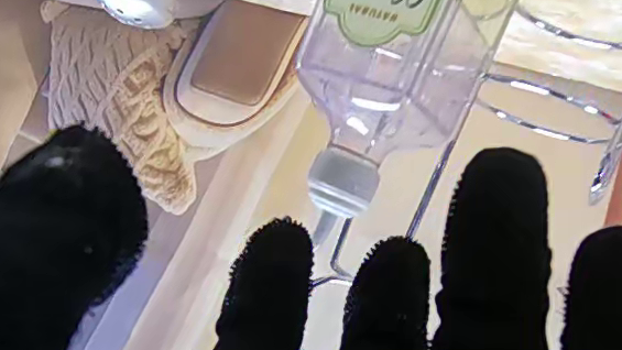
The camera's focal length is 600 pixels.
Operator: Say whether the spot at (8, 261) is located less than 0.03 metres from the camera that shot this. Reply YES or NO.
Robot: NO
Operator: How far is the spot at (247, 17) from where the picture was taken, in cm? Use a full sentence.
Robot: The camera is separated from the spot at (247, 17) by 56.7 centimetres.
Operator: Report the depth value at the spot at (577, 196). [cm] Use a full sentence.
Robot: Measured from the camera, the spot at (577, 196) is 40.5 centimetres away.
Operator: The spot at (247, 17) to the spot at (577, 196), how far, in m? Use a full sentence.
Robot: The estimated distance from the spot at (577, 196) to the spot at (247, 17) is 0.325 metres.
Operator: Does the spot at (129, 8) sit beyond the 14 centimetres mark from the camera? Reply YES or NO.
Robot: YES
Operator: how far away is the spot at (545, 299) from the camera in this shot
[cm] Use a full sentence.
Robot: The spot at (545, 299) lies at roughly 11.1 centimetres from the camera.
